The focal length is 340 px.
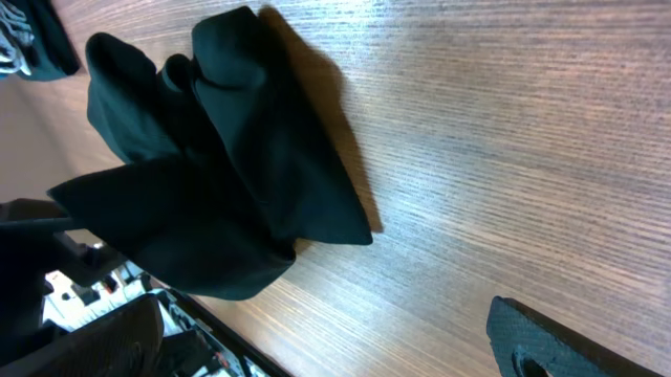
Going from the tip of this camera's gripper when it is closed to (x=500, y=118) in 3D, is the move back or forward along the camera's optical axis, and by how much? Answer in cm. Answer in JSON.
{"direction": "forward", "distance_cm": 4.9}

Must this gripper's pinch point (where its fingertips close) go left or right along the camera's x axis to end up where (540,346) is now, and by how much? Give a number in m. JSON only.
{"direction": "right", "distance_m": 0.046}

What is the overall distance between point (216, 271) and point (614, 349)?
0.221 meters

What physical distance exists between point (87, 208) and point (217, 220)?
0.228 feet

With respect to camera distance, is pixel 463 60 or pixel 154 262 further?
pixel 154 262

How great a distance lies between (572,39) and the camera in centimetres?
11.6

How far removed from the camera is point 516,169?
0.490ft

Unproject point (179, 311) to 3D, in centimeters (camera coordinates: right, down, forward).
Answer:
(-28.2, 23.0, 62.6)

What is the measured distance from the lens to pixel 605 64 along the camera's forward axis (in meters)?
0.114

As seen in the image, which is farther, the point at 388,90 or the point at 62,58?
the point at 62,58

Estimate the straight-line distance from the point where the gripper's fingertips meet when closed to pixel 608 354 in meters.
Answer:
0.061

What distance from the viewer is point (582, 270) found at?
152 mm

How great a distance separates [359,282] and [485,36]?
0.193 meters

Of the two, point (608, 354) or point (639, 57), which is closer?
point (608, 354)

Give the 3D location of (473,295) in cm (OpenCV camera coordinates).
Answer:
(8.3, 6.4, 20.0)

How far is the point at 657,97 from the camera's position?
11.0 centimetres

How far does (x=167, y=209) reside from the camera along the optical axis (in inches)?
7.78

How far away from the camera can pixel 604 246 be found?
14.2cm

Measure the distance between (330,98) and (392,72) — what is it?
0.044 meters

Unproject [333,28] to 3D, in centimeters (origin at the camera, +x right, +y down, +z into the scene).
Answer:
(0.1, -8.1, 17.4)

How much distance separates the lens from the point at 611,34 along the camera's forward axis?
0.110 meters

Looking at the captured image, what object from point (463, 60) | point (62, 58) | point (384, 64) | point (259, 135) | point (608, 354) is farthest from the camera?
point (62, 58)

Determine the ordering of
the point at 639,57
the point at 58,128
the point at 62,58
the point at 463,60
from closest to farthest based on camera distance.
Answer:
the point at 639,57 < the point at 463,60 < the point at 62,58 < the point at 58,128

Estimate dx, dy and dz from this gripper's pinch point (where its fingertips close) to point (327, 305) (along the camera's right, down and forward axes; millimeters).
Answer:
(-4, 74, 220)

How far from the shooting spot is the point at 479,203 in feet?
0.555

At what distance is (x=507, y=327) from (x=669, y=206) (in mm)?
89

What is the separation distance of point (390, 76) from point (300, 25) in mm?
61
